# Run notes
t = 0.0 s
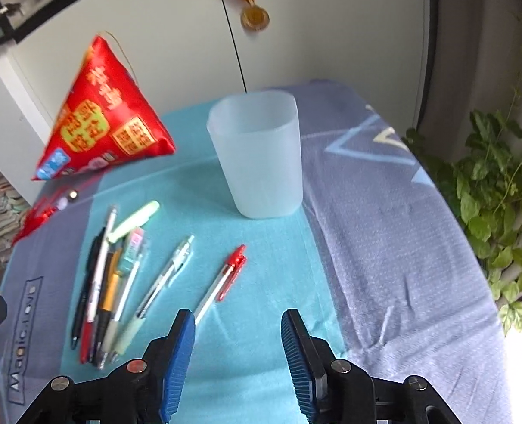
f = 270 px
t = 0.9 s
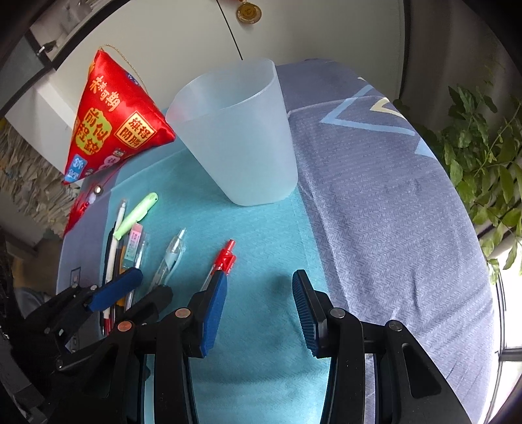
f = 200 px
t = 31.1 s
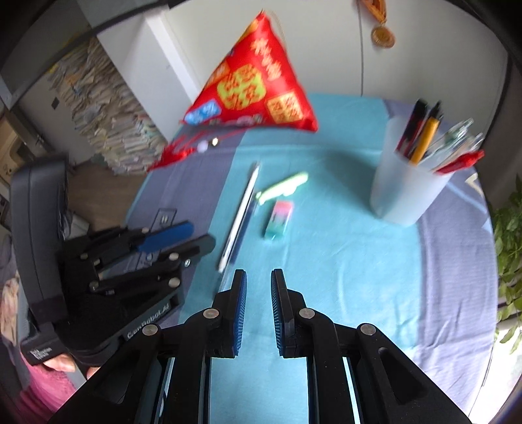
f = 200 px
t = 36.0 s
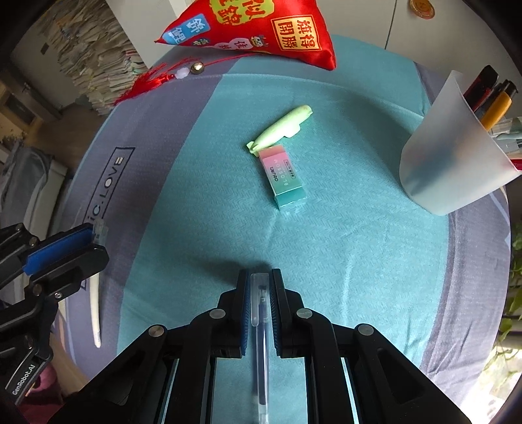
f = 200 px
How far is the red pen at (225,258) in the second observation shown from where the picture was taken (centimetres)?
14.8

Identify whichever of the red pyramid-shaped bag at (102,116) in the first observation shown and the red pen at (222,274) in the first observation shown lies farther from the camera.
red pyramid-shaped bag

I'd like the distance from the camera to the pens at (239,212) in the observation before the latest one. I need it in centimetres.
23.9

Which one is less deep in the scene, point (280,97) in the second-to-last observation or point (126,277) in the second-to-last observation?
point (126,277) in the second-to-last observation

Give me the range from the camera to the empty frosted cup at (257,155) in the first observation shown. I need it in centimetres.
18.6

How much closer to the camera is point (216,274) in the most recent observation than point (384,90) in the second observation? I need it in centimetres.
36.9

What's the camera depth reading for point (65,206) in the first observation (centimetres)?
31.5

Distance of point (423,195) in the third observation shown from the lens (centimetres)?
12.9

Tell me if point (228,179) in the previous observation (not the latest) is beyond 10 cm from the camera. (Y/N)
Y

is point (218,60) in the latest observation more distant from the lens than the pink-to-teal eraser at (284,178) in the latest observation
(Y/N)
Y

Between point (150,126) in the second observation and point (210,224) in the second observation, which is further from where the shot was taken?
point (150,126) in the second observation

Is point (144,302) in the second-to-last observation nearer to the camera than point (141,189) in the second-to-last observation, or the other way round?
point (144,302) in the second-to-last observation

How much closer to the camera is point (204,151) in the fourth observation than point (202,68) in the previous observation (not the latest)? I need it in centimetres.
33.1

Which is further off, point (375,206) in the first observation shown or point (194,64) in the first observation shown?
point (194,64) in the first observation shown

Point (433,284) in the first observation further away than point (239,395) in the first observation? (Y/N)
Y

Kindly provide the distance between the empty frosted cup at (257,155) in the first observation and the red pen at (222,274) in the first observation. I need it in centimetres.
9.8

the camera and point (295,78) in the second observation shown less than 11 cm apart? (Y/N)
N

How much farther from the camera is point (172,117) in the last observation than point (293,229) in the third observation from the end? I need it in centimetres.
3.0

